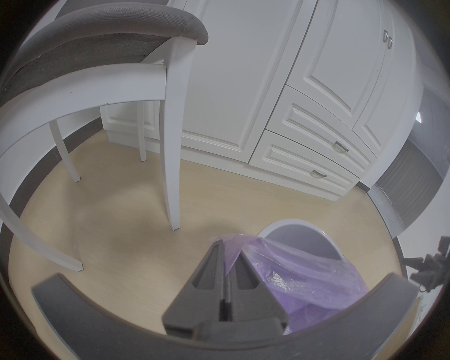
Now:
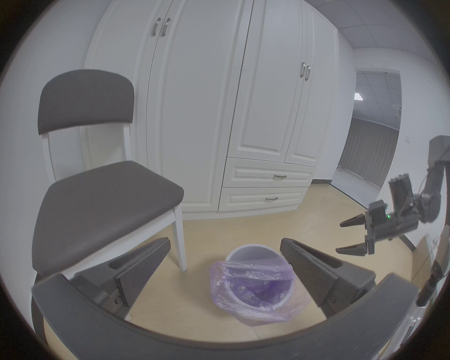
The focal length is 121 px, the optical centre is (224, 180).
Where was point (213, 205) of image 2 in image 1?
[245, 154]
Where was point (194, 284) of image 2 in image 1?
[180, 254]
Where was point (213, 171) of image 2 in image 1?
[260, 99]
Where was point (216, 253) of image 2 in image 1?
[228, 218]
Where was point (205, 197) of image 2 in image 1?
[238, 137]
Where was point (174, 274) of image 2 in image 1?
[158, 229]
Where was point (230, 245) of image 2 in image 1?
[251, 214]
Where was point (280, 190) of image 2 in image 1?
[333, 166]
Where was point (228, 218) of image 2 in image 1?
[257, 179]
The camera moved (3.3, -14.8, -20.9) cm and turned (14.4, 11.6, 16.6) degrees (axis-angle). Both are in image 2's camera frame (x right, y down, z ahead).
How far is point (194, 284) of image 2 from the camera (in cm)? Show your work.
Same point in image 1: (180, 254)
Lens distortion: too large to triangulate
Estimated depth ≈ 41.6 cm
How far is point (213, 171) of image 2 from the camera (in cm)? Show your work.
Same point in image 1: (260, 99)
Lens distortion: too large to triangulate
Estimated depth ≈ 65.2 cm
